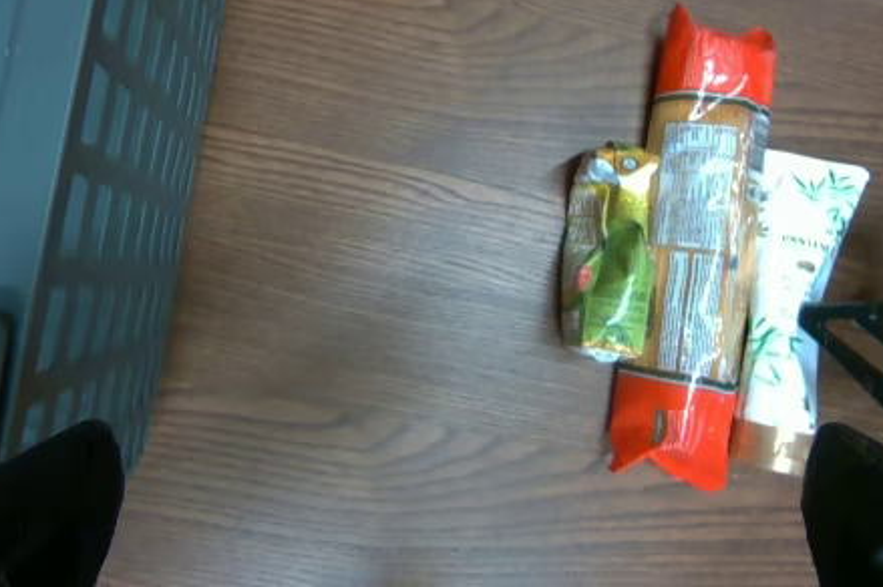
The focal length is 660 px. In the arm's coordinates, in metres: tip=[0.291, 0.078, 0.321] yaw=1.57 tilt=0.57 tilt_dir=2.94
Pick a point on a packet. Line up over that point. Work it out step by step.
Packet: pixel (608, 266)
Where the gripper would land: (387, 331)
Offset right in the picture ≈ 0.128 m
Offset up in the picture ≈ 0.041 m
Picture right, in the arm's axes = (cos(yaw), sin(yaw)) = (cos(1.57), sin(1.57)) = (0.001, 1.000)
Picture up, in the arm's axes = (-sin(yaw), cos(yaw)) = (-1.000, 0.001)
Move = offset right * picture right + offset up * picture up = 0.128 * (0.001, 1.000) + 0.041 * (-1.000, 0.001) = (-0.041, 0.128) m
New position = tip + move = (0.291, 0.078) + (-0.041, 0.128) = (0.250, 0.206) m
Length of the move = sqrt((-0.041)^2 + 0.128^2) = 0.134 m
Lined up before moving (within 0.02 m)? 0.134 >= 0.02, so no
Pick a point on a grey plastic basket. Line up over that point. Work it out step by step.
Grey plastic basket: pixel (23, 298)
Where the gripper would land: (387, 331)
Offset right in the picture ≈ -0.105 m
Offset up in the picture ≈ 0.022 m
Picture right, in the arm's axes = (cos(yaw), sin(yaw)) = (cos(1.57), sin(1.57)) = (0.001, 1.000)
Picture up, in the arm's axes = (-sin(yaw), cos(yaw)) = (-1.000, 0.001)
Move = offset right * picture right + offset up * picture up = -0.105 * (0.001, 1.000) + 0.022 * (-1.000, 0.001) = (-0.022, -0.105) m
New position = tip + move = (0.291, 0.078) + (-0.022, -0.105) = (0.269, -0.027) m
Length of the move = sqrt((-0.022)^2 + (-0.105)^2) = 0.107 m
Lined up before moving (within 0.02 m)? 0.107 >= 0.02, so no
